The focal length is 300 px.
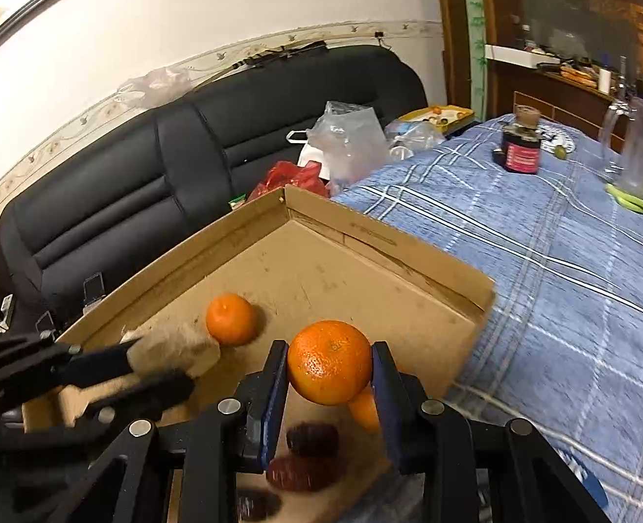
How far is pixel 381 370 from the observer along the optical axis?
9.8 cm

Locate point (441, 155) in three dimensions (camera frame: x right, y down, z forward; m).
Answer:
(0.152, -0.136, 0.343)

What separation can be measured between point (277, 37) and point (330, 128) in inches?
27.23

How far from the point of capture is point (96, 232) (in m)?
0.792

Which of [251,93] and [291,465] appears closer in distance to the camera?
[291,465]

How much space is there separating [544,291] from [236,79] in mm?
1064

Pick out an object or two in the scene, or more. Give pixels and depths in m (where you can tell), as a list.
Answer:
- black sofa (183,162): 0.839 m
- blue checked tablecloth (551,275): 0.196 m
- glass pitcher (639,148)
- dark jar (521,148): 0.295 m

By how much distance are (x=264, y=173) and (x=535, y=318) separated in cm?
88.6

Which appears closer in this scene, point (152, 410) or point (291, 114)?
point (152, 410)

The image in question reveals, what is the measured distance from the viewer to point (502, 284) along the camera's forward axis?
7.94 inches

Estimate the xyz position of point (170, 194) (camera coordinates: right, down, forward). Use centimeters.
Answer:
(-47.9, -21.5, 85.5)

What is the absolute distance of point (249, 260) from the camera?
9.98 inches

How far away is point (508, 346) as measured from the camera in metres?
0.166

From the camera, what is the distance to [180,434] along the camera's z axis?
0.068 meters

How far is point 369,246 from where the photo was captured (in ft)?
0.760

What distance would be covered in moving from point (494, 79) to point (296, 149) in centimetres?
85.2

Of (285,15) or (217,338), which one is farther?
(285,15)

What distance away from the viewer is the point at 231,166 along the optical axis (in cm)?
89.6
